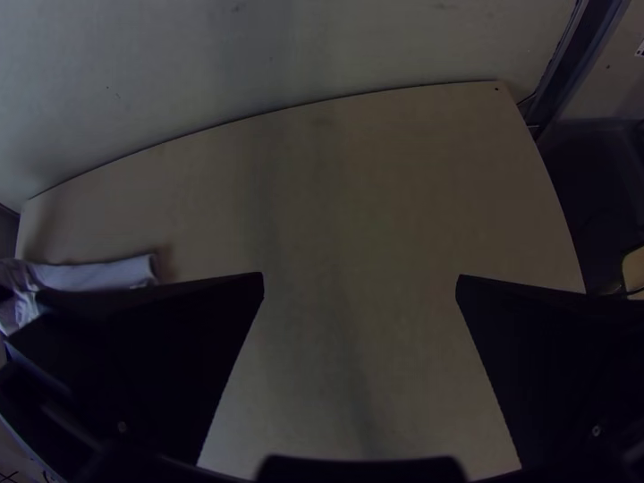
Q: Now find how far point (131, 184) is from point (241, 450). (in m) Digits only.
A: 0.454
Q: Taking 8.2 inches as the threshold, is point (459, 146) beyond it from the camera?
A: yep
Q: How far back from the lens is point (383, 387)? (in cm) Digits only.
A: 32.4
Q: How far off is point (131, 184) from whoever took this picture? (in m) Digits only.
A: 0.467
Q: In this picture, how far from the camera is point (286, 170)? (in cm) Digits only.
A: 41.5
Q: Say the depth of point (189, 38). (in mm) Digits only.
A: 312
